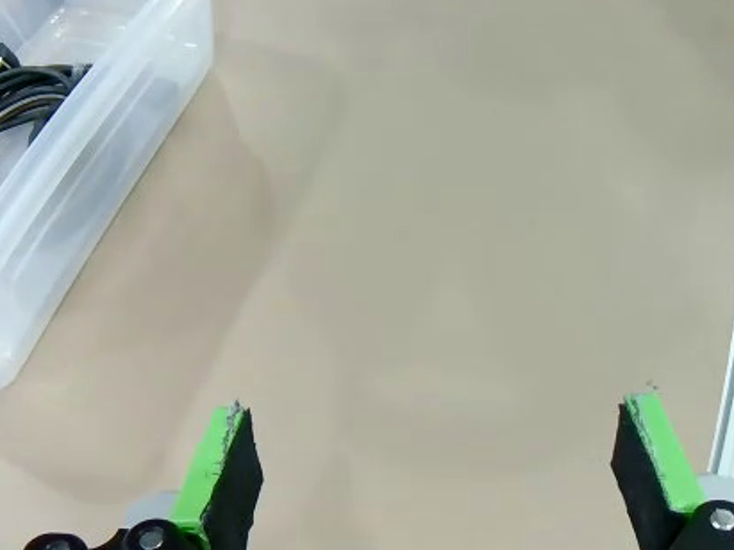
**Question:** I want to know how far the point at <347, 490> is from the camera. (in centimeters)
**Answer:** 32.6 centimeters.

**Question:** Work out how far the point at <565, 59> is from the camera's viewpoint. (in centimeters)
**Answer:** 46.3 centimeters.

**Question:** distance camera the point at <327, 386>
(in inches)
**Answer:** 13.8 inches.

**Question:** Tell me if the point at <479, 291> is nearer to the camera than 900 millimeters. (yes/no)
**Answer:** Yes.

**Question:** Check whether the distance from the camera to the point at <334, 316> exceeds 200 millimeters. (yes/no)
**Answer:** Yes.

